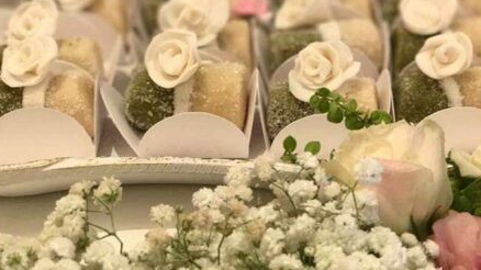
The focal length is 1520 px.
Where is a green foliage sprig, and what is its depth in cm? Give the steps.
Location: (346, 111)
Edge pixels: (311, 98), (390, 122)
Span in pixels = √((390 - 311)² + (122 - 98)²) = 83 px
True span ≈ 2.9 cm
Distance = focal length · true span / span in pixels = 1520 · 2.9 / 83 = 53.1 cm
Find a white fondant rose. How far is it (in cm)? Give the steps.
Location: (322, 68)
Edge pixels: (289, 86), (351, 52)
Span in pixels = √((351 - 289)² + (86 - 52)²) = 71 px
True span ≈ 2.9 cm
Distance = focal length · true span / span in pixels = 1520 · 2.9 / 71 = 62.1 cm
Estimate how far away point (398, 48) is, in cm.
67.9
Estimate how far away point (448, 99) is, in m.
0.617
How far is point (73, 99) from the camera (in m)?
0.618
